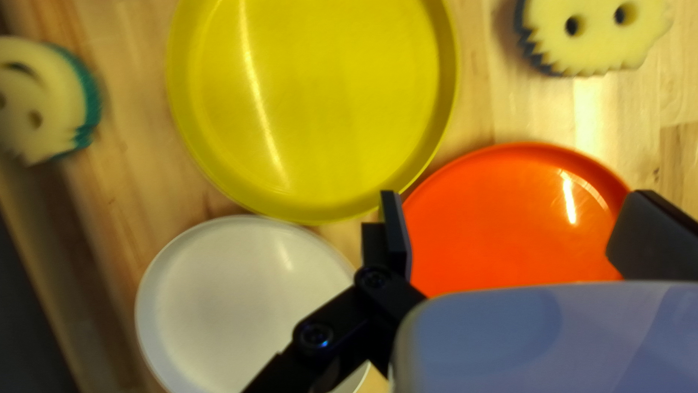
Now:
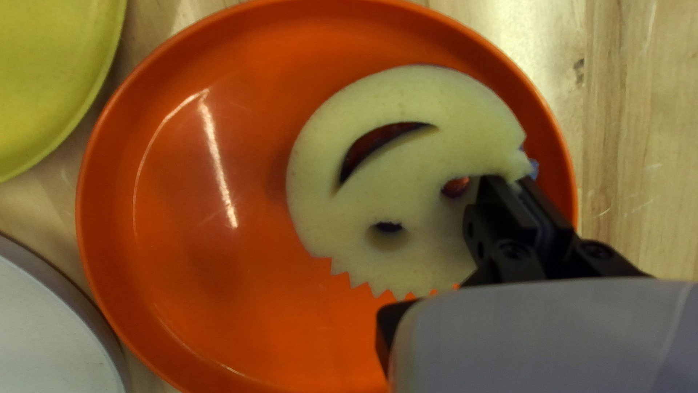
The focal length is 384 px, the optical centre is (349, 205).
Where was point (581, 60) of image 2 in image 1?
[657, 169]
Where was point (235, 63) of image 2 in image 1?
[471, 163]
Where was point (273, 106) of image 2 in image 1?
[485, 184]
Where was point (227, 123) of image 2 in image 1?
[459, 191]
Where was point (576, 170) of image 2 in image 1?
hidden
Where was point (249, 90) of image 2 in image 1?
[474, 176]
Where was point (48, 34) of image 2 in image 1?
[384, 147]
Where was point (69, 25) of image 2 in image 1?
[395, 143]
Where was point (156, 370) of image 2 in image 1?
hidden
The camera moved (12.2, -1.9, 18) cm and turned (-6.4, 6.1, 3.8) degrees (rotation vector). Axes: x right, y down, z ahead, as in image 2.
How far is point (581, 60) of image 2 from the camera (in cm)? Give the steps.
Match in image 1: (657, 169)
Lens distortion: small
With the camera's turn undone = (657, 169) rotated by (6.4, -6.1, -3.8) degrees = (596, 111)
Shift in y = 111 - 60 = 51 px
Pixels from centre = 111 - 205 = -94 px
Depth = (focal length × move down - pixels from centre × move ahead) / shift = (384 × (-1.9) - (-94) × 18) / 51 = (-729.6 - (-1692)) / 51 = 962.4 / 51 = 18.9 cm
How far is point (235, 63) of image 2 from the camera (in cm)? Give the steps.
Match in image 1: (471, 163)
Lens distortion: small
With the camera's turn undone = (471, 163) rotated by (6.4, -6.1, -3.8) degrees = (425, 114)
Shift in x = 425 - 235 = 190 px
Pixels from centre = 425 - 349 = 76 px
Depth = (focal length × move right - pixels from centre × move ahead) / shift = (384 × 12.2 - 76 × 18) / 190 = (4684.8 - 1368) / 190 = 3316.8 / 190 = 17.5 cm
